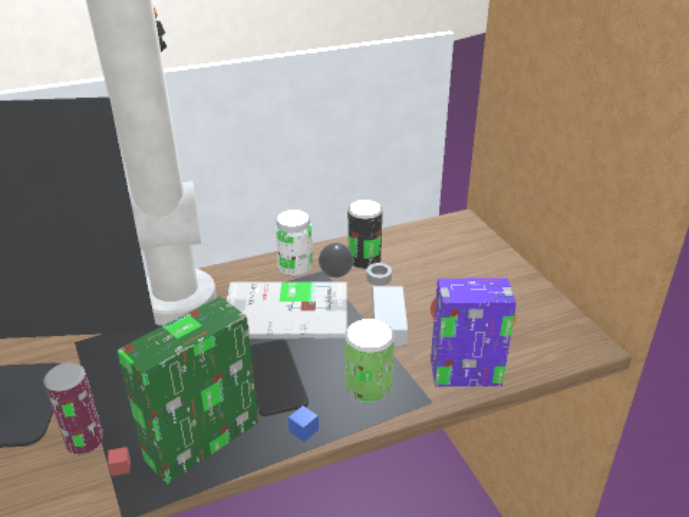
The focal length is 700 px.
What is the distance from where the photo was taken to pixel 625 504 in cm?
176.1

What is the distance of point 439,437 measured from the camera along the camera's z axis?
76.50 inches

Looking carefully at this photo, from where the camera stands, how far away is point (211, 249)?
61.20 inches

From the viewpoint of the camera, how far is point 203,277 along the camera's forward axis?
1.285 metres

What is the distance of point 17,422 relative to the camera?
1026mm

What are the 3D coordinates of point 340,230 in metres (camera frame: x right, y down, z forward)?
(-0.009, -0.066, 1.663)

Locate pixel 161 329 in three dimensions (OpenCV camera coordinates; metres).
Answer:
(-0.237, 0.092, 0.899)

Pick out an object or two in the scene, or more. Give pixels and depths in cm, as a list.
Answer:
- can [73,408]: 93.6 cm
- jar [293,243]: 130.0 cm
- phone [276,378]: 110.4 cm

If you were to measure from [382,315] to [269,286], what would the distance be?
23.7 cm

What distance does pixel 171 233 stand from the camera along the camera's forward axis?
3.728 feet

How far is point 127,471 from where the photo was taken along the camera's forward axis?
96.0 centimetres

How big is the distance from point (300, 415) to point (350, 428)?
0.079 m

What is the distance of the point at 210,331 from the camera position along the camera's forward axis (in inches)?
35.27
